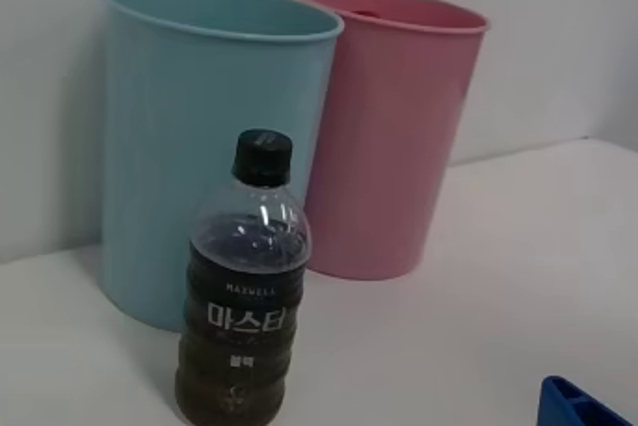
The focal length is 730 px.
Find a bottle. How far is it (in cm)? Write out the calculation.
Location: (248, 259)
Opposite edges: (188, 272), (302, 292)
Size in the image = sqrt((302 - 188)^2 + (292 - 272)^2) = 116 px
Actual size: about 6.5 cm
Depth = focal length * actual size / size in the image = 730 * 6.5 / 116 = 40.9 cm
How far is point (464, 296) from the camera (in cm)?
62.7
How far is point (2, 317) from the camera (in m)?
0.518
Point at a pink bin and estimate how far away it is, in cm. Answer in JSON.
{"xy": [397, 90], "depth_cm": 55.2}
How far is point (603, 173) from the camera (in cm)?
95.2
